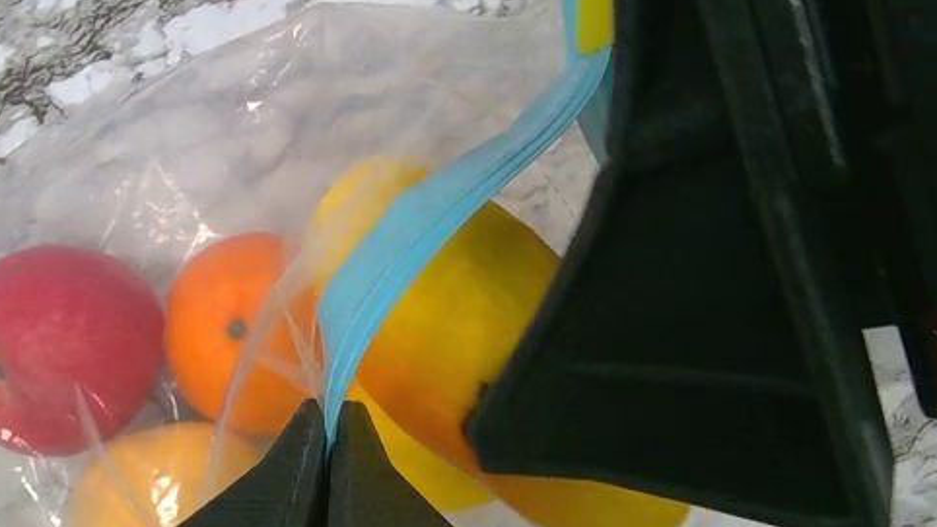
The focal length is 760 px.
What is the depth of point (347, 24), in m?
0.339
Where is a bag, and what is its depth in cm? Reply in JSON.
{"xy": [127, 331], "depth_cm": 27.5}
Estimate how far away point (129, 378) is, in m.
0.273
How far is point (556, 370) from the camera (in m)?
0.143
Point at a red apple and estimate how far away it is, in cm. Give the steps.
Position in the image: (49, 341)
Edge pixels: (52, 247), (52, 454)
Apparent span = 454 - 247 = 207 px
True span ≈ 7.6 cm
Distance from the camera = focal length * true span / apparent span = 760 * 7.6 / 207 = 27.9 cm
